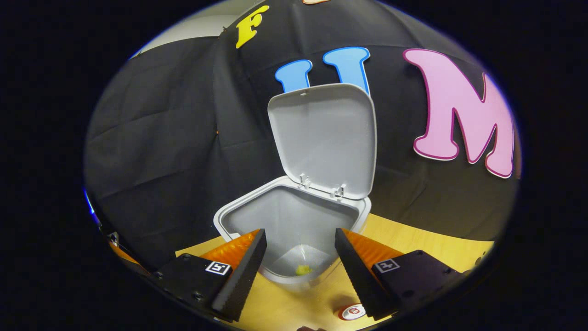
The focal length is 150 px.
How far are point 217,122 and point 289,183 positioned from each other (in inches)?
21.69

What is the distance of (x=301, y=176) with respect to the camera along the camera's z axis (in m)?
0.348

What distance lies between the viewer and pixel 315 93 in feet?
0.689

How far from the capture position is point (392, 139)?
35.0cm

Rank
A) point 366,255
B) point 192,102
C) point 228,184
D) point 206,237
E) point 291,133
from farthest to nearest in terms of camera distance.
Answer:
point 206,237
point 228,184
point 192,102
point 291,133
point 366,255

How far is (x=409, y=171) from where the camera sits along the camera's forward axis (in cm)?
34.5

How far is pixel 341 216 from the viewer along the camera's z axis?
0.956 ft

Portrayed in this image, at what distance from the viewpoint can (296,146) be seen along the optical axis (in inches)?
12.41

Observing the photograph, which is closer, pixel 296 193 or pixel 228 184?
pixel 296 193

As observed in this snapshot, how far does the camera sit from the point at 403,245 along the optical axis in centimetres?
35.5

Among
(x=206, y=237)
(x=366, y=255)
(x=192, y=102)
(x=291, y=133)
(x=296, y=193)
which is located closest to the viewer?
(x=366, y=255)

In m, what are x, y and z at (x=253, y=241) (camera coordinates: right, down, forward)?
(-0.037, 0.072, 0.111)

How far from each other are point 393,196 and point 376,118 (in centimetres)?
30.2

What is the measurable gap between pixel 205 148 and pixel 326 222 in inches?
28.67

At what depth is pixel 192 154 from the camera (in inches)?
27.14

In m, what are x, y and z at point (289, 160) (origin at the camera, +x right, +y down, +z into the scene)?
(-0.014, -0.024, 0.354)

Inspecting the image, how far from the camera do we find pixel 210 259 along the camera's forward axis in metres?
0.073

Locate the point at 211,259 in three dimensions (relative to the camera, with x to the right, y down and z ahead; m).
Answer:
(-0.061, 0.074, 0.074)

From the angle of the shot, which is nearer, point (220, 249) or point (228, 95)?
point (220, 249)

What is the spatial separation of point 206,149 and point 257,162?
0.324 m

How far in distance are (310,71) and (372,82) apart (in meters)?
0.210

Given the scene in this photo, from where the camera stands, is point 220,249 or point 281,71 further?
point 281,71

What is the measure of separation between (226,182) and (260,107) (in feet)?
1.668
